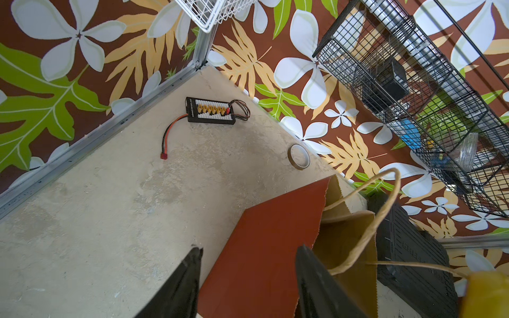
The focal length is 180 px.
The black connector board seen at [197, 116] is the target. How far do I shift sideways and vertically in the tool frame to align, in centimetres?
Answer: 15.1 cm to the left, then 4.1 cm down
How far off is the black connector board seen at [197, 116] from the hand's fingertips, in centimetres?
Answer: about 44.4 cm
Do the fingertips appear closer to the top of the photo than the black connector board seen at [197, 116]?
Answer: no
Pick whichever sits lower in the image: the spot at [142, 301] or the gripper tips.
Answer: the spot at [142, 301]
